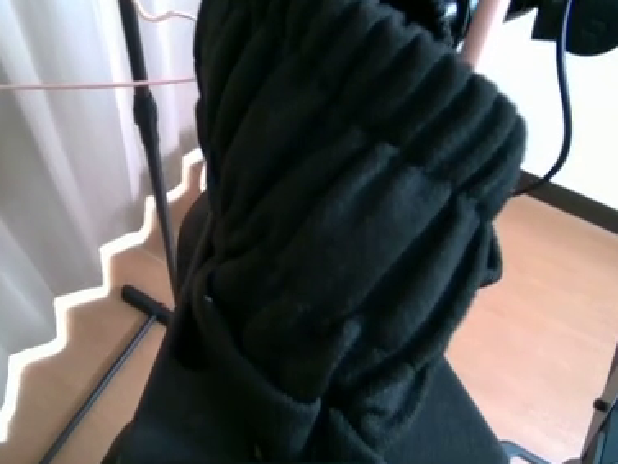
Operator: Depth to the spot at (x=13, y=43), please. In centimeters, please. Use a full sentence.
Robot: The depth at the spot at (x=13, y=43) is 84 centimeters.
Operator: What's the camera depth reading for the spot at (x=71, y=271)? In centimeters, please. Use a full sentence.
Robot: The distance between the lens and the spot at (x=71, y=271) is 134 centimeters.
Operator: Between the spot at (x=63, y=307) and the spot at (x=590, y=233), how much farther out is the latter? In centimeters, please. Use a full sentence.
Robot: The depth of the spot at (x=590, y=233) minus the depth of the spot at (x=63, y=307) comes out to 39 centimeters.
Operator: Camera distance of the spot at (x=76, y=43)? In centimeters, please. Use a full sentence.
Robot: Looking through the camera, the spot at (x=76, y=43) is about 97 centimeters away.
